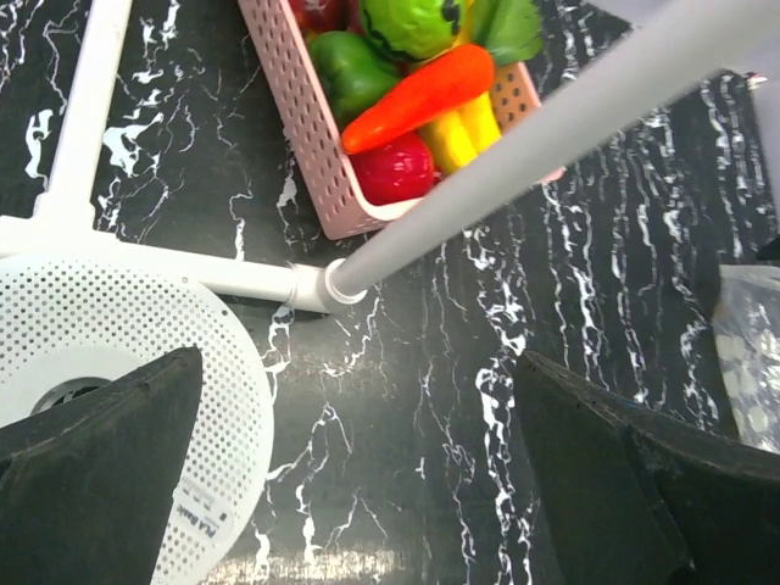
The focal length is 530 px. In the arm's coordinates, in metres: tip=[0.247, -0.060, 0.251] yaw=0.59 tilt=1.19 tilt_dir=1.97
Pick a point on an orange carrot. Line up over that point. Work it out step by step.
Orange carrot: at (453, 78)
Where the gripper would land: (227, 402)
Error right in the picture ≈ 0.147 m
Error up in the picture ≈ 0.243 m
Picture right, in the arm's axes = (cos(yaw), sin(yaw)) = (cos(0.59), sin(0.59)) = (0.831, 0.556)
Picture up, in the arm's axes = (-sin(yaw), cos(yaw)) = (-0.556, 0.831)
Move = error right · picture right + error up · picture up = 0.147 · (0.831, 0.556) + 0.243 · (-0.556, 0.831) = (-0.013, 0.284) m
Goal = tip + move = (0.247, -0.060) + (-0.013, 0.284) = (0.234, 0.224) m
Length of the move = √((-0.013)² + 0.284²) = 0.284 m
Lined up before the move (within 0.02 m)? 0.284 ≥ 0.02, so no
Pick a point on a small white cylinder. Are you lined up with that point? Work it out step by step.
Small white cylinder: at (701, 31)
Where the gripper would land: (227, 402)
Error right in the picture ≈ 0.080 m
Error up in the picture ≈ 0.090 m
Picture right, in the arm's axes = (cos(yaw), sin(yaw)) = (cos(0.59), sin(0.59)) = (0.831, 0.556)
Picture up, in the arm's axes = (-sin(yaw), cos(yaw)) = (-0.556, 0.831)
Move = error right · picture right + error up · picture up = 0.080 · (0.831, 0.556) + 0.090 · (-0.556, 0.831) = (0.016, 0.119) m
Goal = tip + move = (0.247, -0.060) + (0.016, 0.119) = (0.263, 0.059) m
Length of the move = √(0.016² + 0.119²) = 0.120 m
Lined up (within 0.02 m)? 0.120 ≥ 0.02, so no
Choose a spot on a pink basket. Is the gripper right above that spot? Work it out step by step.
Pink basket: at (349, 216)
Where the gripper would land: (227, 402)
Error right in the picture ≈ 0.081 m
Error up in the picture ≈ 0.136 m
Picture right, in the arm's axes = (cos(yaw), sin(yaw)) = (cos(0.59), sin(0.59)) = (0.831, 0.556)
Picture up, in the arm's axes = (-sin(yaw), cos(yaw)) = (-0.556, 0.831)
Move = error right · picture right + error up · picture up = 0.081 · (0.831, 0.556) + 0.136 · (-0.556, 0.831) = (-0.008, 0.158) m
Goal = tip + move = (0.247, -0.060) + (-0.008, 0.158) = (0.239, 0.098) m
Length of the move = √((-0.008)² + 0.158²) = 0.158 m
Lined up (within 0.02 m)? 0.158 ≥ 0.02, so no
